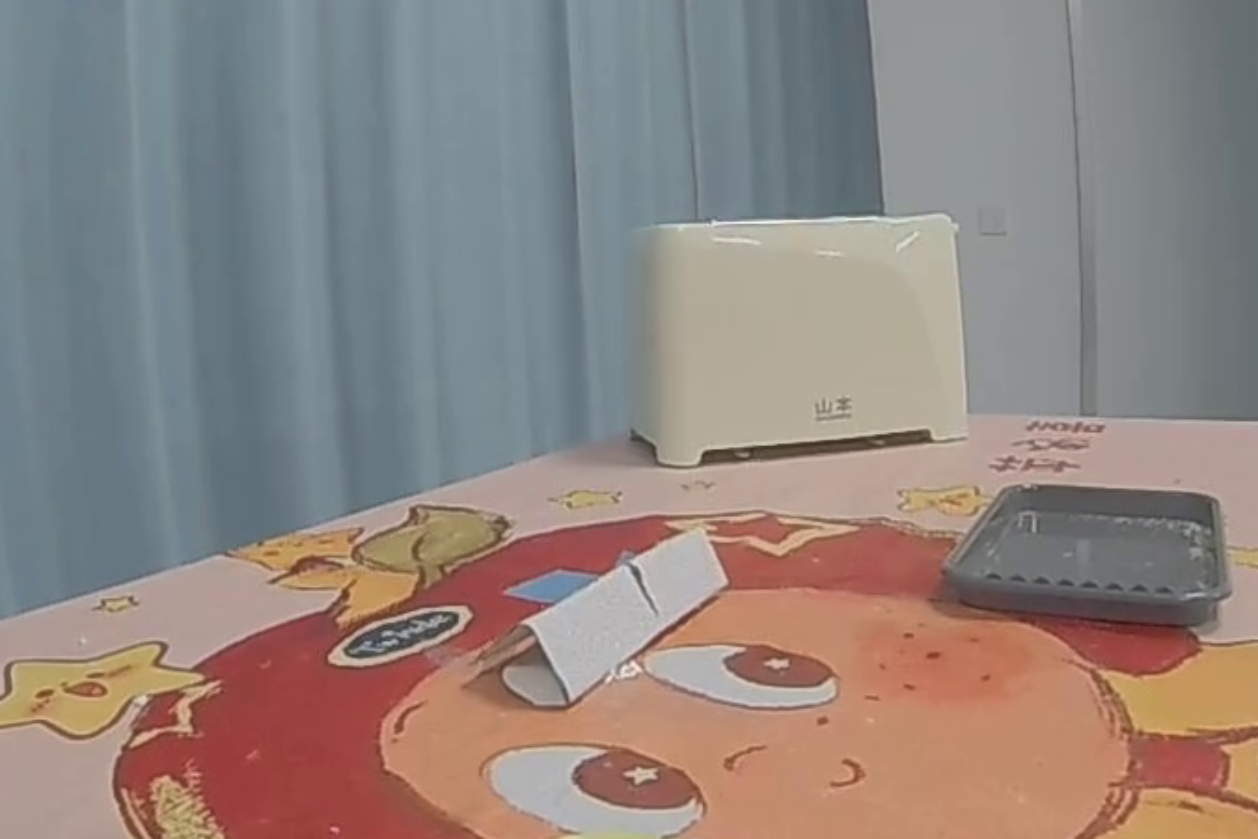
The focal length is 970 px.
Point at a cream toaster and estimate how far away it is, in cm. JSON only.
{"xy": [783, 336], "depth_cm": 64.2}
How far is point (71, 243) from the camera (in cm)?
87.7
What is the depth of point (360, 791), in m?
0.242
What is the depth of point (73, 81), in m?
0.866
